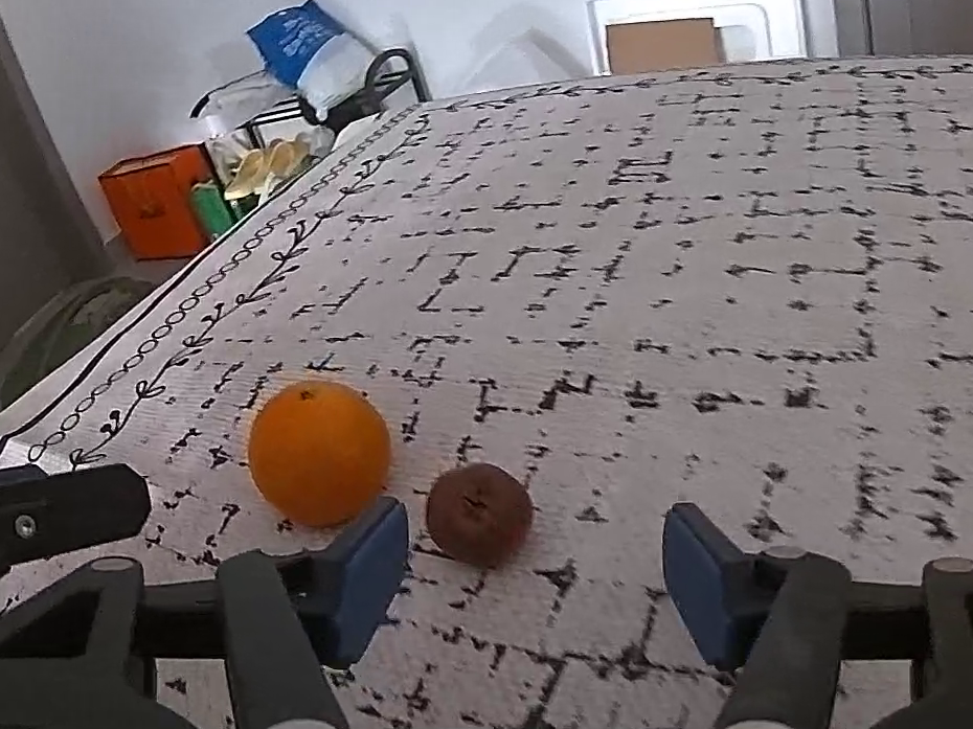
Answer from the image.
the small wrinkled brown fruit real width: 3 cm
